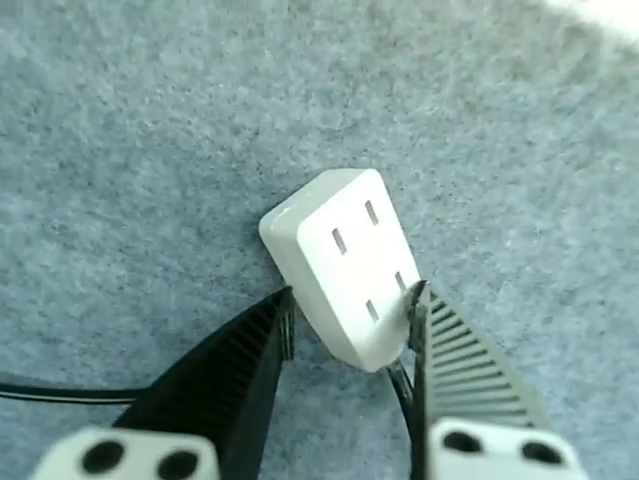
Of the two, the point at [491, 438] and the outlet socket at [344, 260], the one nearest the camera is the point at [491, 438].
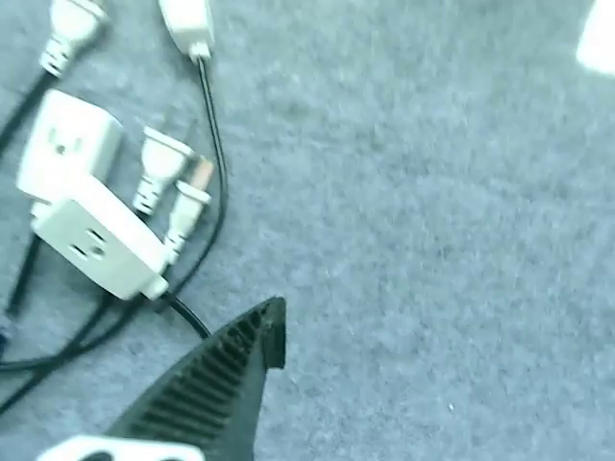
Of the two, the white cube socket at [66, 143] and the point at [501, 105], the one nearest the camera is the white cube socket at [66, 143].
